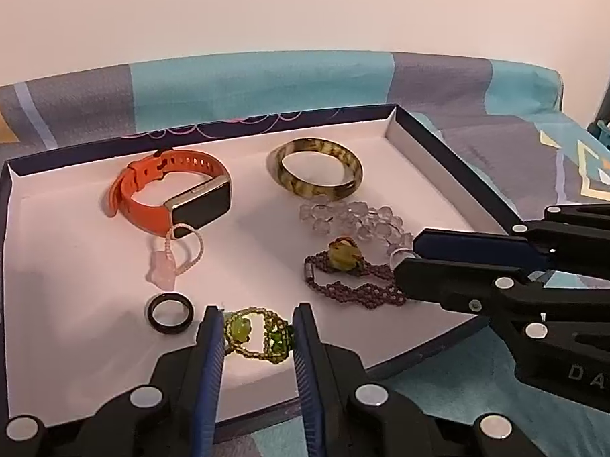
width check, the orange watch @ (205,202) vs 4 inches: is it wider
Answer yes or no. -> no
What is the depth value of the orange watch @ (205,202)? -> Approximately 9.0 inches.
